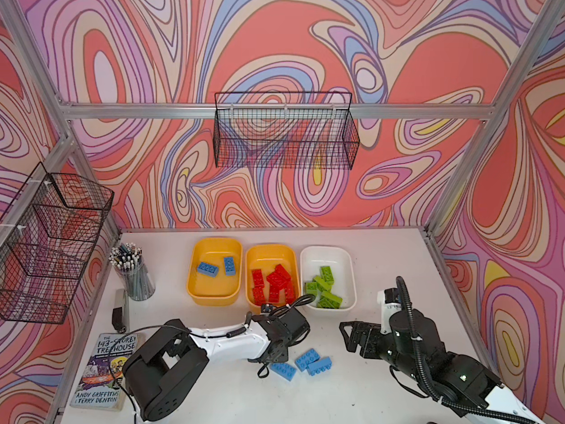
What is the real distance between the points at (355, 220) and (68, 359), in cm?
107.1
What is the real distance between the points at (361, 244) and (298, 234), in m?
0.239
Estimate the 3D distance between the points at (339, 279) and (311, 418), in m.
0.449
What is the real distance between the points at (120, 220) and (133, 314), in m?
0.419
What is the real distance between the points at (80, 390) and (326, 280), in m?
0.756
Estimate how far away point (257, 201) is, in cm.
120.5
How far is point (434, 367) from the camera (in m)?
0.544
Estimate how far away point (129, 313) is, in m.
1.015
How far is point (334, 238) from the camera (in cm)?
122.8
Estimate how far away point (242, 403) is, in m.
0.854
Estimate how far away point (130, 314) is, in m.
1.013
